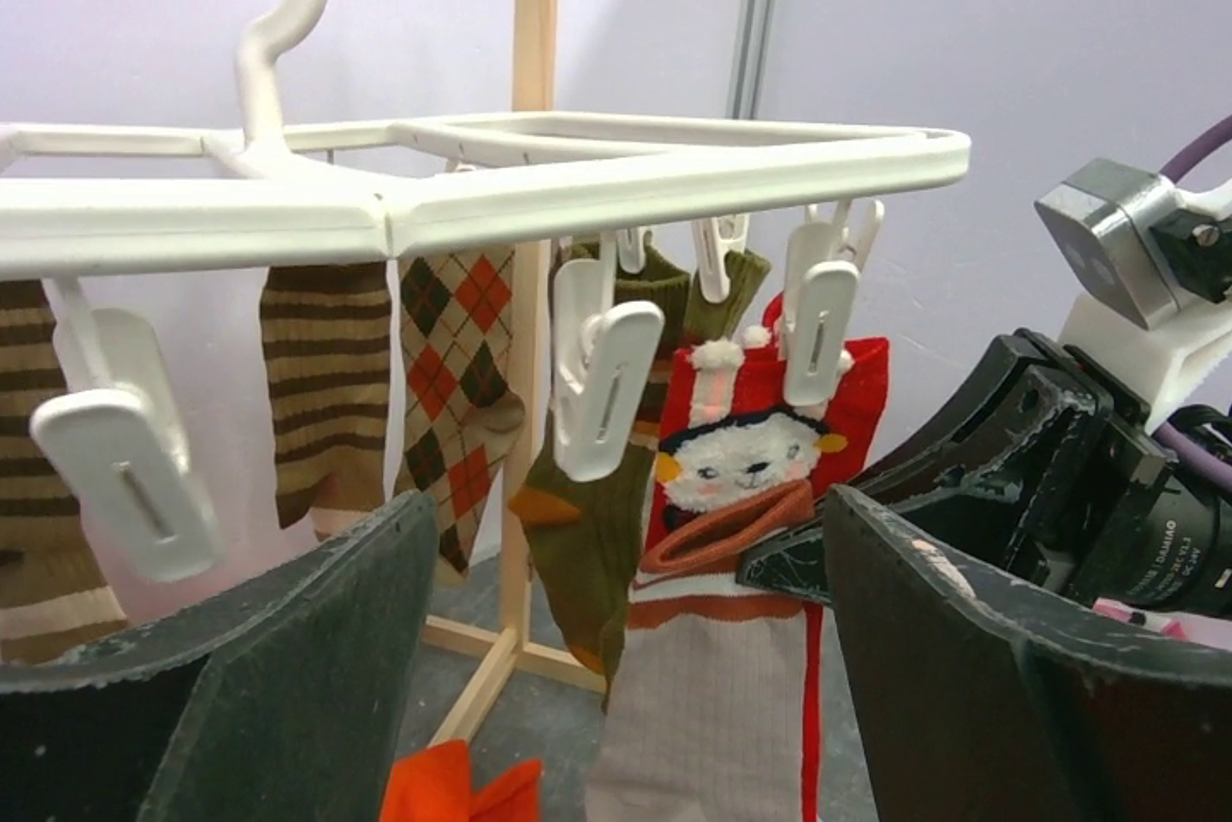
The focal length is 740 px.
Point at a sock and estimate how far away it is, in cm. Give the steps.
Position in the image: (325, 300)
Edge pixels: (271, 400), (387, 400)
Apparent span = 387 − 271 = 116 px
Physical span ≈ 6.8 cm
Distance from the camera = focal length × physical span ÷ apparent span = 740 × 6.8 ÷ 116 = 43.4 cm
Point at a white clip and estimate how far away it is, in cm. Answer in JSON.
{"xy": [110, 435], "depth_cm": 15.1}
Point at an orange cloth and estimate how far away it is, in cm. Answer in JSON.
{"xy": [426, 786], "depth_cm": 49.8}
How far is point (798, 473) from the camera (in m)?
0.245
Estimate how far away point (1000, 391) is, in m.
0.242
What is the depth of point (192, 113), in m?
0.498
